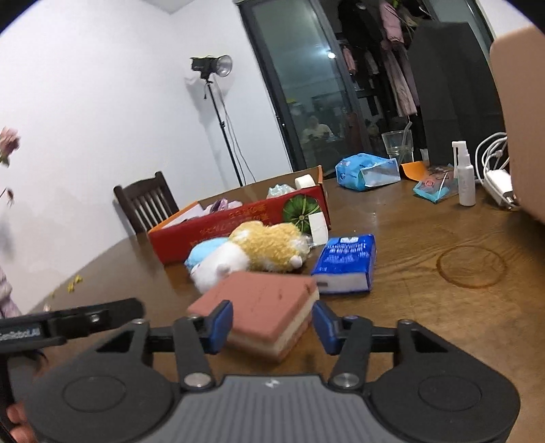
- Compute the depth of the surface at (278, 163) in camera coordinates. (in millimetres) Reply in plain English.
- The surface at (278, 163) appears at a camera distance of 1964mm.
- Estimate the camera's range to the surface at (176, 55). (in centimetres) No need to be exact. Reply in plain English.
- The camera is separated from the surface at (176, 55) by 158cm.
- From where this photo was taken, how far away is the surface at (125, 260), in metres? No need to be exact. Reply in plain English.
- In this image, the depth of the surface at (125, 260) is roughly 0.62m.
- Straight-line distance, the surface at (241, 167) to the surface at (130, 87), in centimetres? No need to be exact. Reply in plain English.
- The distance from the surface at (241, 167) to the surface at (130, 87) is 112cm.
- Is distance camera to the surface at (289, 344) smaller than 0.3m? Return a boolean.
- True
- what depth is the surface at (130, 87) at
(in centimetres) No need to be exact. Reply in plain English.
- In this image, the depth of the surface at (130, 87) is roughly 109cm.
